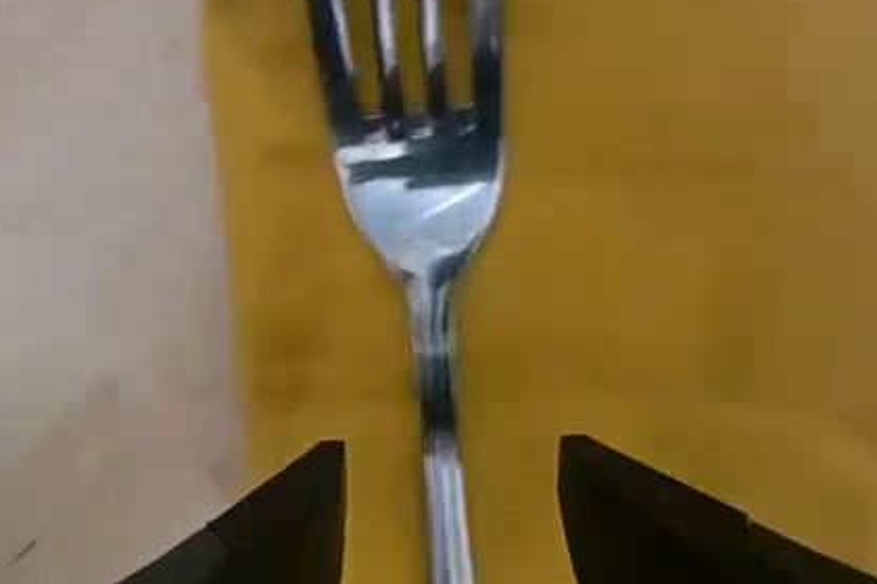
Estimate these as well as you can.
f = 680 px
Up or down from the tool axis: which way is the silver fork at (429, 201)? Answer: up
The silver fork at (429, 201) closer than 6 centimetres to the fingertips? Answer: yes
